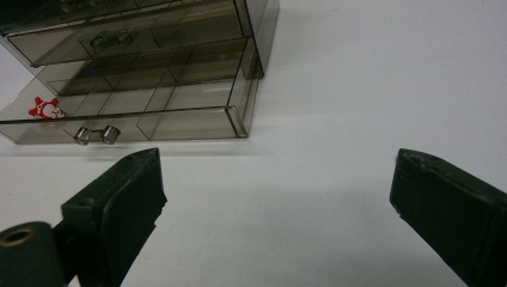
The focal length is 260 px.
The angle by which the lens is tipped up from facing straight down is 43°.
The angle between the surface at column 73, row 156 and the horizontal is 0°.
